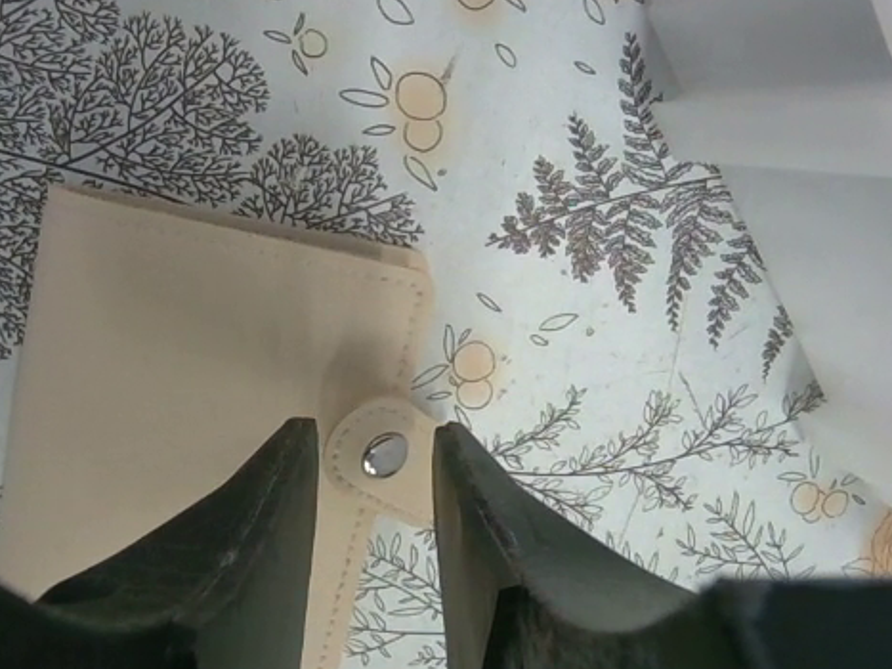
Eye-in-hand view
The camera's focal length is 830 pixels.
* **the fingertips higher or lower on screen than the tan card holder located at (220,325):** Lower.
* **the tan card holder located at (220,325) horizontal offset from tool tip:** Left: 3.0 centimetres.
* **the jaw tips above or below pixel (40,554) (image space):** Above.
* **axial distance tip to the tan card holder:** 2.4 centimetres.
